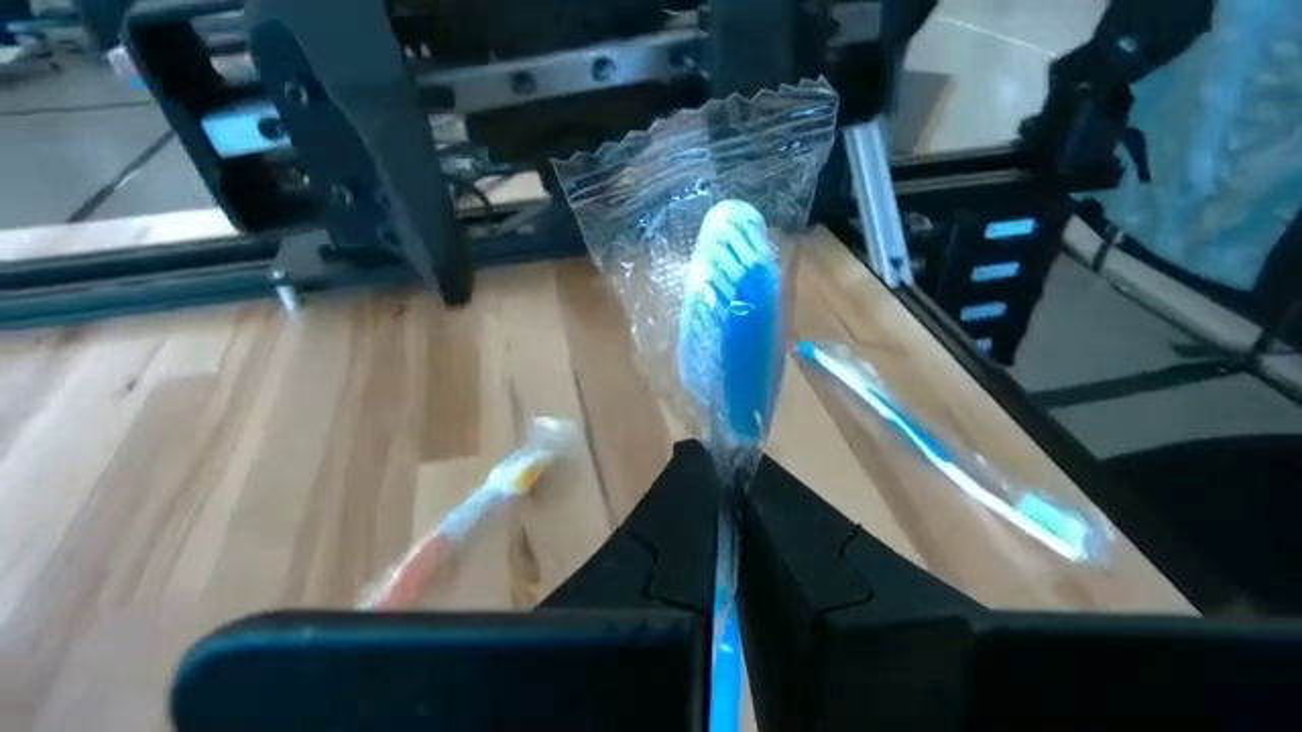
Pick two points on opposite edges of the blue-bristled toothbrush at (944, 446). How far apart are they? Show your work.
True size ≈ 18.8 cm
Opposite edges: (797, 349), (1106, 553)
Size in the image = √((1106 - 797)² + (553 - 349)²) = 370 px
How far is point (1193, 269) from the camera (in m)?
1.947
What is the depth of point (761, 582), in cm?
7.8
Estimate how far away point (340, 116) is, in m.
0.145
